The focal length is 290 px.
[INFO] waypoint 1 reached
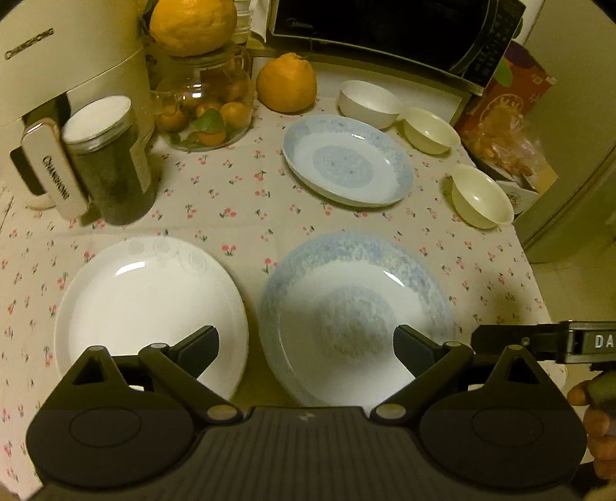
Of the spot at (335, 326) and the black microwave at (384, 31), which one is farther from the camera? The black microwave at (384, 31).
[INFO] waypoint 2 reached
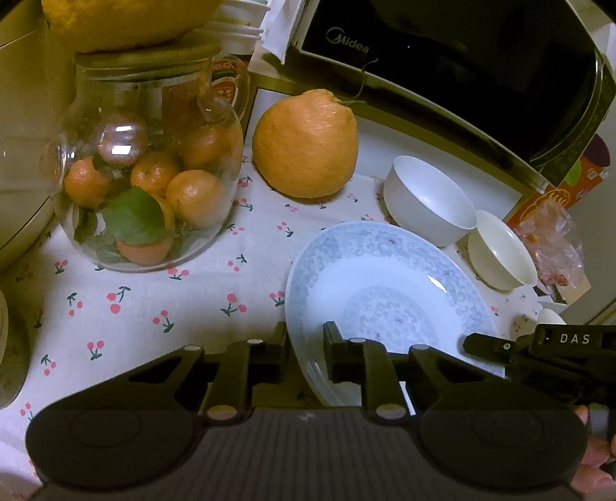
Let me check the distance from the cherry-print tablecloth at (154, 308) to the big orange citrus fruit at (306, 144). About 15.9 centimeters.
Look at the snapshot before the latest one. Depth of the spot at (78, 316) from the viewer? About 19.4 centimeters.
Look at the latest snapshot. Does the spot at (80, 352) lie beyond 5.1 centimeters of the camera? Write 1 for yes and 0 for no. 1
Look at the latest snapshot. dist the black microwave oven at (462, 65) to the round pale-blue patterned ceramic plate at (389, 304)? About 24.2 centimeters.
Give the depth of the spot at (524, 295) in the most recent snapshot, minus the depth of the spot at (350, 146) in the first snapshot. -8.5 centimeters.
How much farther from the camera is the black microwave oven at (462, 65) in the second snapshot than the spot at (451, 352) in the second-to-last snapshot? 11.3 centimeters.
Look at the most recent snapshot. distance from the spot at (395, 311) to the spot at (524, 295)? About 25.4 centimeters.
